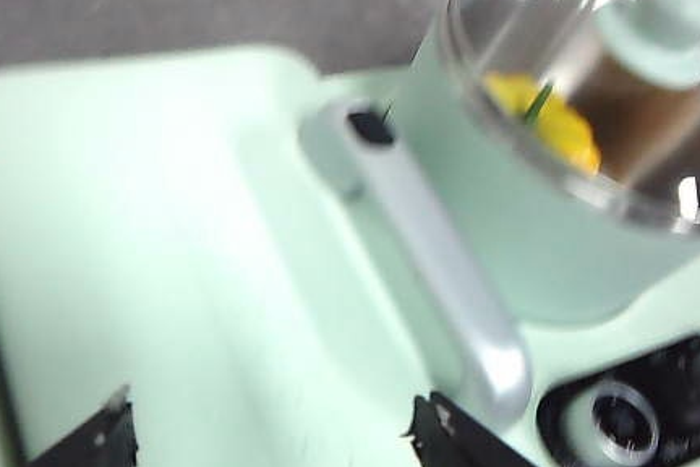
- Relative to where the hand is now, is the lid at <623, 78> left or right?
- right
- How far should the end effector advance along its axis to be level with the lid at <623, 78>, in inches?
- 7.5 inches
